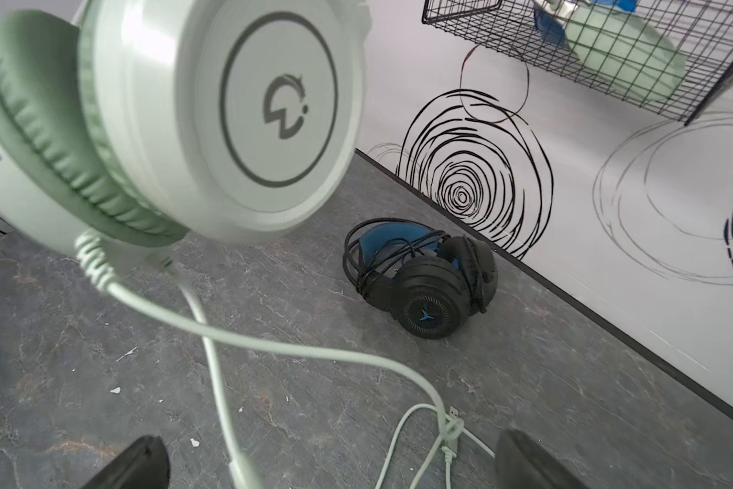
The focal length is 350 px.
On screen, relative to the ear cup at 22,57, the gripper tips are lower.
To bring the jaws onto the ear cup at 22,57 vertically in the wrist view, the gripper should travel 9 centimetres up.
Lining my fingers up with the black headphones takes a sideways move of 14 centimetres right.
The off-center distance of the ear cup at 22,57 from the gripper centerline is 10 centimetres left.
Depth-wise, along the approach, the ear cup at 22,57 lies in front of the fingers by 7 centimetres.
